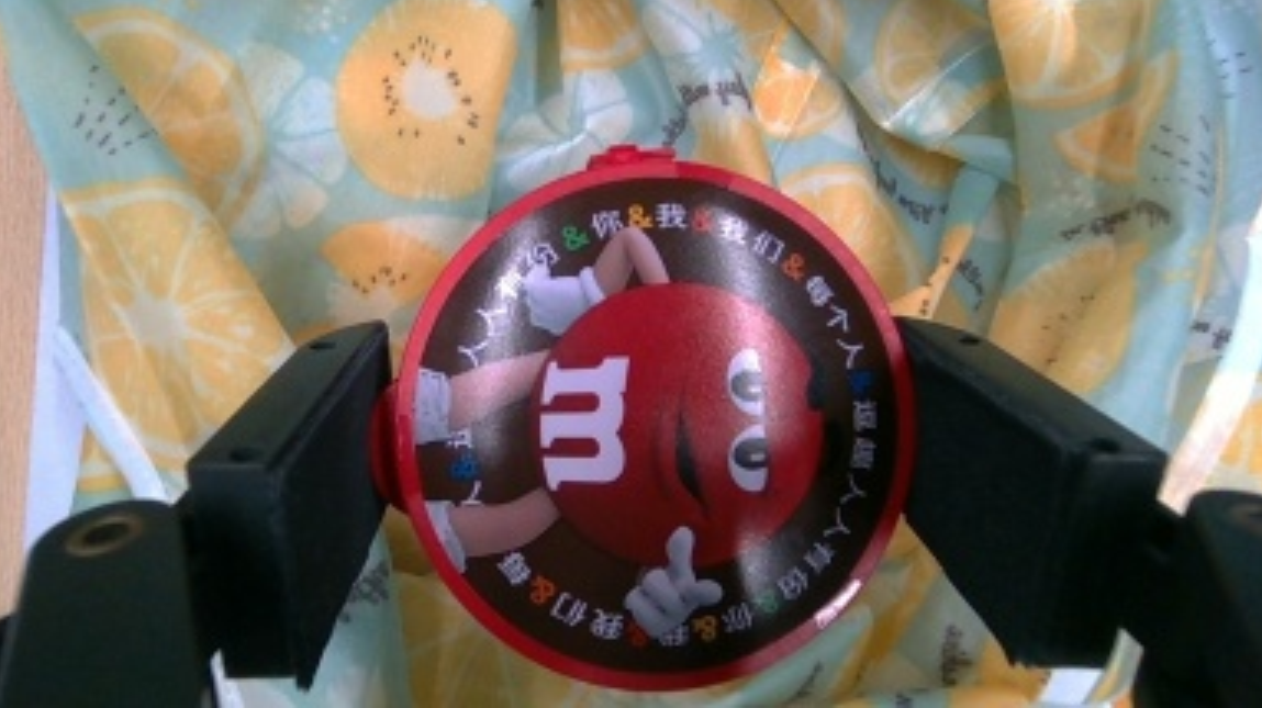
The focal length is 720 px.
Q1. How far is the round candy tub at pixel [644, 426] to the lemon-print cloth bag at pixel [423, 80]?
A: 5 cm
B: 11 cm
A1. B

Q2. Is the round candy tub small enough across to fit a 11 cm opening?
A: No
B: Yes
A2. B

Q3. the depth at the round candy tub?
A: 4 cm
B: 6 cm
C: 13 cm
D: 9 cm
A3. D

